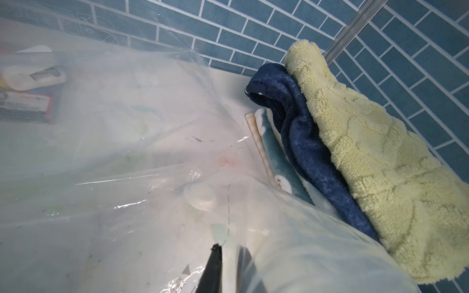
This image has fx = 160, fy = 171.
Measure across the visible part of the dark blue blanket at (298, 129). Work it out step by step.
True size: about 29.3 cm
Edges: (259, 69), (368, 236)
Apparent size = sqrt((368 - 259)^2 + (236 - 69)^2) = 199 px
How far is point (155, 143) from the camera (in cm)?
28.9
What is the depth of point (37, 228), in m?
0.18
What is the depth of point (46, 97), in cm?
24.8
